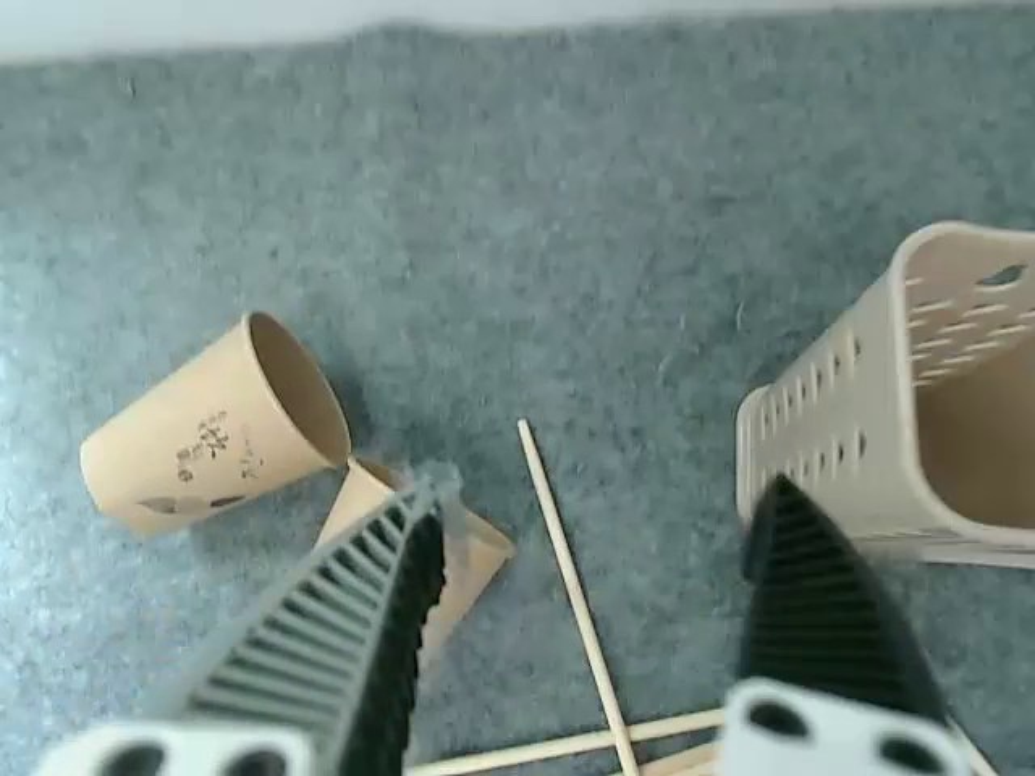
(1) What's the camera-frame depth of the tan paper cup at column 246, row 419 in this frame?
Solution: About 10.7 in.
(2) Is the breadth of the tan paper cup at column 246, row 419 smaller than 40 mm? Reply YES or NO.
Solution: NO
